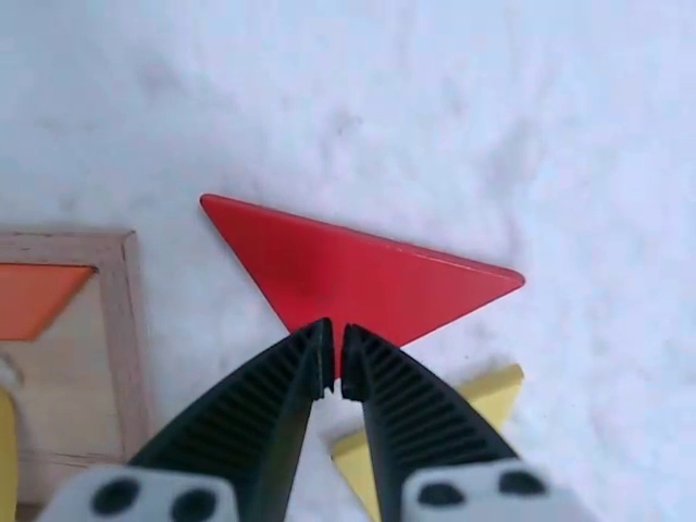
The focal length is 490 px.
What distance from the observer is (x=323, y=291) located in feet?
0.47

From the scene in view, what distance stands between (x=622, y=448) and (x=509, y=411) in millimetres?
44

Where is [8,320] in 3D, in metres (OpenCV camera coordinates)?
(-0.108, 0.018, 0.151)

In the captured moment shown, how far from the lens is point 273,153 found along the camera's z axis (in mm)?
138

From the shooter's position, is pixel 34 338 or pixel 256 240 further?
pixel 34 338

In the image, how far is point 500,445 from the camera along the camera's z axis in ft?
0.28

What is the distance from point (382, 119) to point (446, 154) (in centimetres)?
2.0

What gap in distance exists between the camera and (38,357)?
0.542ft

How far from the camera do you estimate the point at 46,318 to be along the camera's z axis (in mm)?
151

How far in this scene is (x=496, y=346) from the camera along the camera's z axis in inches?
6.04

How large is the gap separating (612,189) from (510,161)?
0.096 feet

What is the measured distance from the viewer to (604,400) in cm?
15.7

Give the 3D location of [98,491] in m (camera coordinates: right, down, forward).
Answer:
(-0.038, 0.033, 0.071)

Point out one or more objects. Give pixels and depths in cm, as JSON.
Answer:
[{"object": "red triangle", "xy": [348, 273], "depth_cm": 14.0}, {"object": "table", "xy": [435, 109], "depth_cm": 13.1}]

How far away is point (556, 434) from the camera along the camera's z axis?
163 millimetres

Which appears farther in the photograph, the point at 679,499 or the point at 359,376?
the point at 679,499

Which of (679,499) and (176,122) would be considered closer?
(176,122)

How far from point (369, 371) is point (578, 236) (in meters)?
0.07
